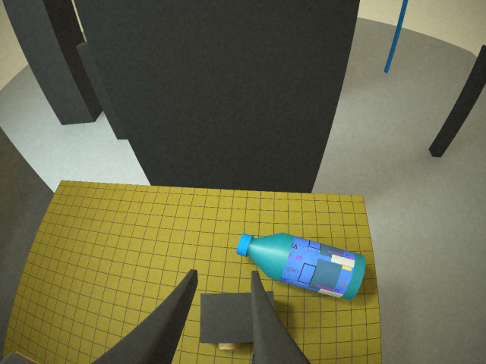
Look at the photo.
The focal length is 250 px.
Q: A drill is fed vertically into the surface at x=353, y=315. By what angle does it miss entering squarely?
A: approximately 0 degrees
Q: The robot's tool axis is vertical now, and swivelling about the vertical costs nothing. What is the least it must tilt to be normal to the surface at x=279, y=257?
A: approximately 24 degrees
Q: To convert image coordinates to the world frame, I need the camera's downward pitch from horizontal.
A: approximately 53 degrees
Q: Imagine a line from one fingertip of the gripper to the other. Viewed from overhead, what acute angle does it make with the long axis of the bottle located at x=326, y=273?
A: approximately 21 degrees
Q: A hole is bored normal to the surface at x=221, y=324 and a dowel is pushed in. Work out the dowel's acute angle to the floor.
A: approximately 90 degrees
